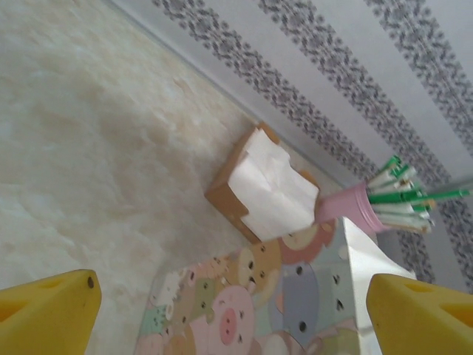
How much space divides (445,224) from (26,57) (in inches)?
40.97

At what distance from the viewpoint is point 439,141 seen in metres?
0.733

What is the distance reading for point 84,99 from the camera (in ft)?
1.333

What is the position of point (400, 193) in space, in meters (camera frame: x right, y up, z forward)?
(0.292, -0.024, 0.497)

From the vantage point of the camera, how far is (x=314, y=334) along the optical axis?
17.3 centimetres

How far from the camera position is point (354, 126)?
726mm

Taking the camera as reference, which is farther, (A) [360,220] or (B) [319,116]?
(B) [319,116]

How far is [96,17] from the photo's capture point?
48.0 cm

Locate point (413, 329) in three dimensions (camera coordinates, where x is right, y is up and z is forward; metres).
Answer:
(0.045, -0.037, 0.072)

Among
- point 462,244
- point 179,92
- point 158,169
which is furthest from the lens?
point 462,244

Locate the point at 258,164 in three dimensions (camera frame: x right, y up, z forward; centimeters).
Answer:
(5.0, 2.9, 54.8)

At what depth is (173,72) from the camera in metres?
0.557

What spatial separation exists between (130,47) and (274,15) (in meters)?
0.267

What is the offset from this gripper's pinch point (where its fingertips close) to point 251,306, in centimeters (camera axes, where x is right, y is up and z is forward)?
(1.4, -6.3, 13.0)

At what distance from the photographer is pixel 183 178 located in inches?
18.61

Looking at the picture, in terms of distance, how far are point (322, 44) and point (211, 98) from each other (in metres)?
0.243

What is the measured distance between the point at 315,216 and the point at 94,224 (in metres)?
0.444

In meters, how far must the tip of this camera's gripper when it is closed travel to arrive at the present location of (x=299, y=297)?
0.118

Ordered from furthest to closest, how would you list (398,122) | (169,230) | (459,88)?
(398,122) > (459,88) > (169,230)

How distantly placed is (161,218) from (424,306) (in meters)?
0.378

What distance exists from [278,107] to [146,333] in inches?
21.76

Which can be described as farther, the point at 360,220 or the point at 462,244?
the point at 462,244

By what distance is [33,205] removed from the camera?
31.4 cm

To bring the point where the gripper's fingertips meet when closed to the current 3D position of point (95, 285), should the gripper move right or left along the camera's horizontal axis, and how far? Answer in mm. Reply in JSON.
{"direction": "left", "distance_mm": 45}

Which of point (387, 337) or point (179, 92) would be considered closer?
point (387, 337)

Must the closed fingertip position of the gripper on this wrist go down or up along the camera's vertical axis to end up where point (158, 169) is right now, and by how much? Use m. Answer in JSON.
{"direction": "up", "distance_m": 0.050}

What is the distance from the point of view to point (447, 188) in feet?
2.805
